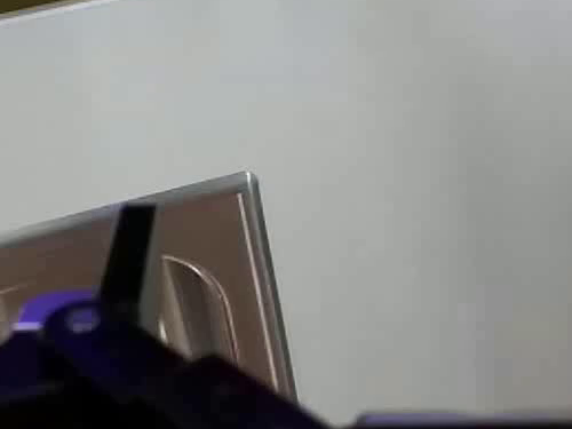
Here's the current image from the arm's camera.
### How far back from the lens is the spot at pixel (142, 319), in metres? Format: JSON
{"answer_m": 0.127}

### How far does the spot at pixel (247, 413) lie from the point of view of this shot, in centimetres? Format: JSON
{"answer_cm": 9.1}

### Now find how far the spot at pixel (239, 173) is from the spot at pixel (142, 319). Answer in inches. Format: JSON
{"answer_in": 12.6}

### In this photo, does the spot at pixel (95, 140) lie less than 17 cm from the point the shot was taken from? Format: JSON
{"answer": false}

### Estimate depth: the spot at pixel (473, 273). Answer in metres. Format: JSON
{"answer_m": 0.504}

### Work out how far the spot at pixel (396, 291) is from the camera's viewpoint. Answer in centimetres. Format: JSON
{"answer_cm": 50.7}

